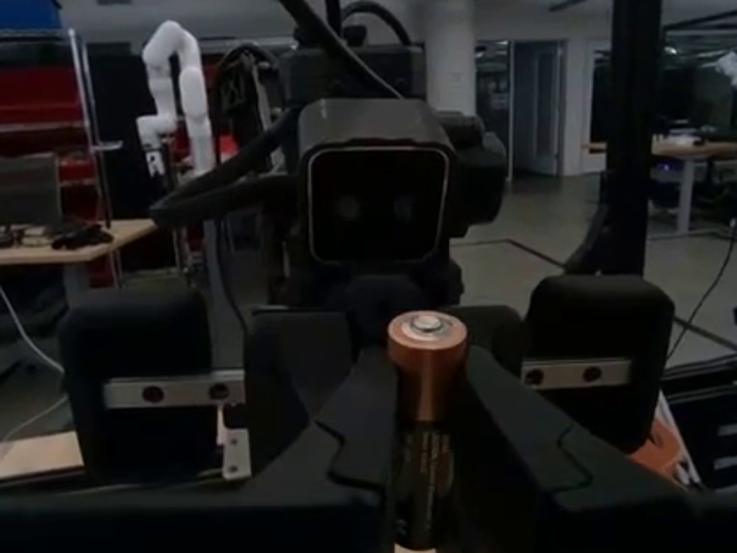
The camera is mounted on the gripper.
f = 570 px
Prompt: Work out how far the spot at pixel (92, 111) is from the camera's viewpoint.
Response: About 3.293 metres

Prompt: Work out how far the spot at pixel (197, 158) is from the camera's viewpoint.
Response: About 2.396 metres

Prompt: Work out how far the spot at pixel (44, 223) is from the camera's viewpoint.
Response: About 2.708 metres

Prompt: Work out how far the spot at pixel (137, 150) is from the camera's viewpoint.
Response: About 3.409 metres

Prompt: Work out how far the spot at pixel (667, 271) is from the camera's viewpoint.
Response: About 3.728 metres

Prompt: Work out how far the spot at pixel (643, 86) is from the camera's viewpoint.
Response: About 0.549 metres

